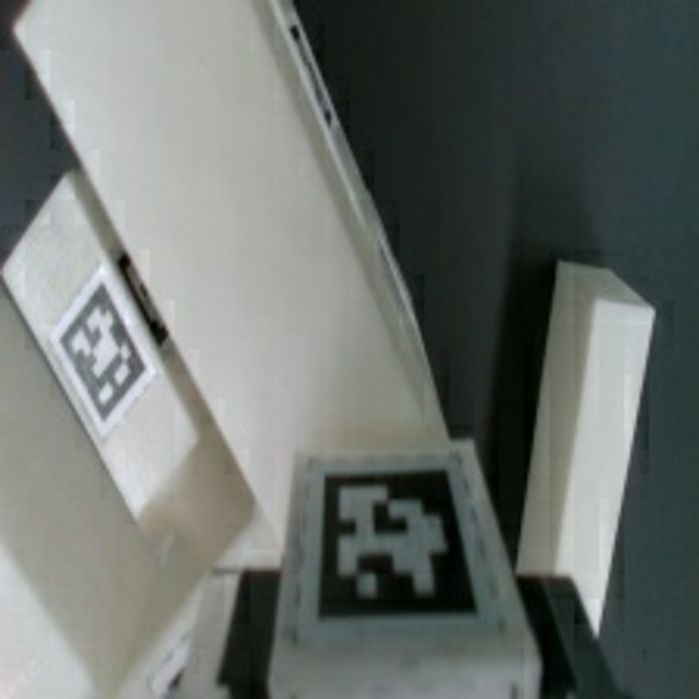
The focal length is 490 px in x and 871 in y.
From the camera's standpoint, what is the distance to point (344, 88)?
0.174 meters

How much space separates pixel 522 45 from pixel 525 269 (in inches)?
1.81

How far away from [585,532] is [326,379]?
0.419 feet

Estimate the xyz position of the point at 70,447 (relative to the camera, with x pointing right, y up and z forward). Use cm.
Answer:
(-6.1, -1.3, 10.7)

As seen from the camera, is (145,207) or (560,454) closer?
(145,207)

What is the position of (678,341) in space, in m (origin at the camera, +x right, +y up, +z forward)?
(0.128, 0.001, 0.196)

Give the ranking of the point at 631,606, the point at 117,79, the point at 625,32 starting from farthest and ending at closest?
the point at 631,606 > the point at 625,32 > the point at 117,79

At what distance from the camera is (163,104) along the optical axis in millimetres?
76

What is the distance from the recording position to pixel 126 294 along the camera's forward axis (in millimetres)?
148

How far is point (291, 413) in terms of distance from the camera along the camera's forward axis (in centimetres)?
8.6

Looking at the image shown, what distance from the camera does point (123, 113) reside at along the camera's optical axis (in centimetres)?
7.7

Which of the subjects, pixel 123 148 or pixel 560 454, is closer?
pixel 123 148

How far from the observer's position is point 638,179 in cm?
18.4

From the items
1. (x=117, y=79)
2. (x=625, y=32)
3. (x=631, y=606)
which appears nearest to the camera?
(x=117, y=79)

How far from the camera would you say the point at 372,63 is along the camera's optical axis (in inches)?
6.79

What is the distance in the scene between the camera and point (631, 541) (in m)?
0.212

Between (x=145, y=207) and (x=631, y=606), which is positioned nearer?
(x=145, y=207)

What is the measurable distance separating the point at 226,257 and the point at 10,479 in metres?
0.052

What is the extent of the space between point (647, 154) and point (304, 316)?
15.7cm

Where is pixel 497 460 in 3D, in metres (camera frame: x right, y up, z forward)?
(0.059, -0.027, 0.202)

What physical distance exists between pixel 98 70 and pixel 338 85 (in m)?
0.107

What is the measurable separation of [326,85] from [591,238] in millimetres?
104

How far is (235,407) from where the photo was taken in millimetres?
85
